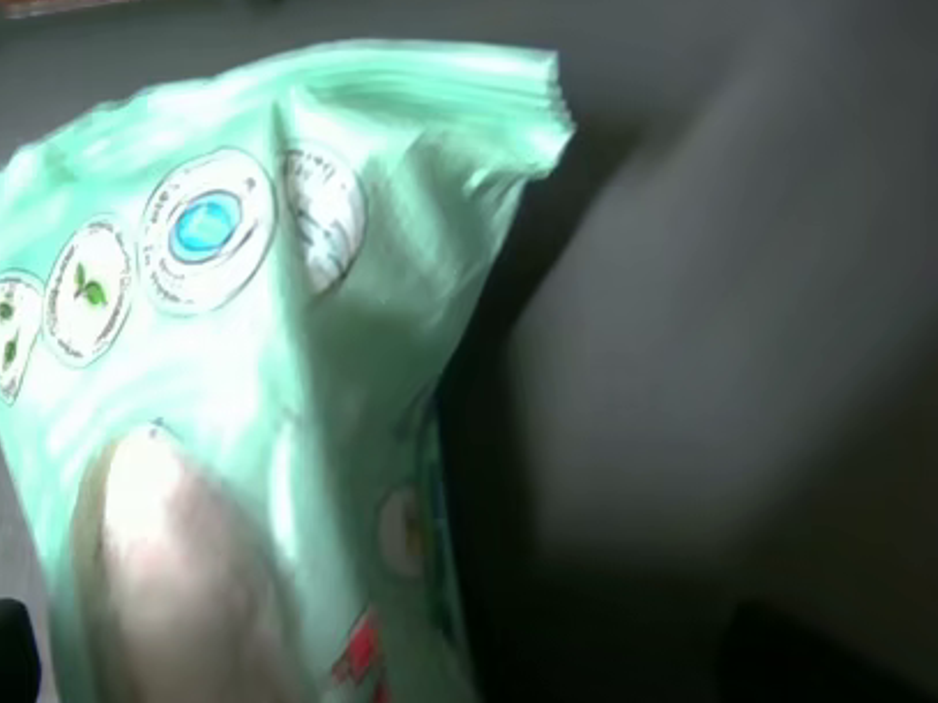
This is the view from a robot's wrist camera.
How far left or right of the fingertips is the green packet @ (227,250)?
I'd say 1.6cm left.

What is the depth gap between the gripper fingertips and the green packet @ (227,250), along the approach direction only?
Something like 1.2cm.

